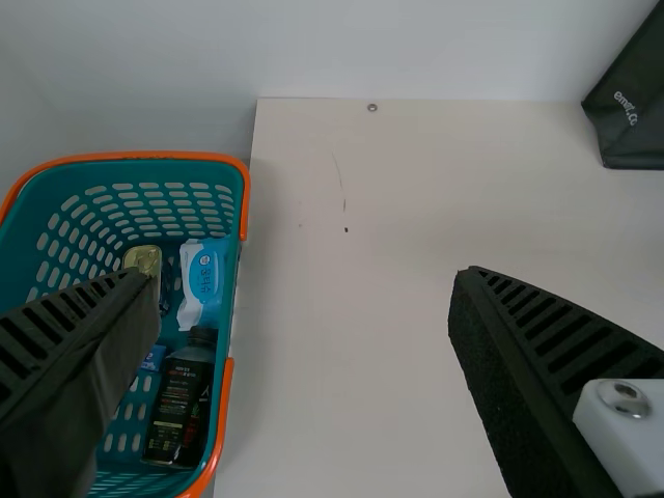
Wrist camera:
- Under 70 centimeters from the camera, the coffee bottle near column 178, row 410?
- Yes.
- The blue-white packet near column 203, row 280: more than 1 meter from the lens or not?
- No.
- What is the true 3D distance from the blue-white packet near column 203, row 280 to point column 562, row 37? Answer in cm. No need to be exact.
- Roughly 57 centimeters.
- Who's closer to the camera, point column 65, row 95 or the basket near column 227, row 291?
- The basket near column 227, row 291.
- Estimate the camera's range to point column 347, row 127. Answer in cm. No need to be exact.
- Roughly 58 centimeters.
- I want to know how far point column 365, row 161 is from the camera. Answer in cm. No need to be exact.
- Roughly 55 centimeters.
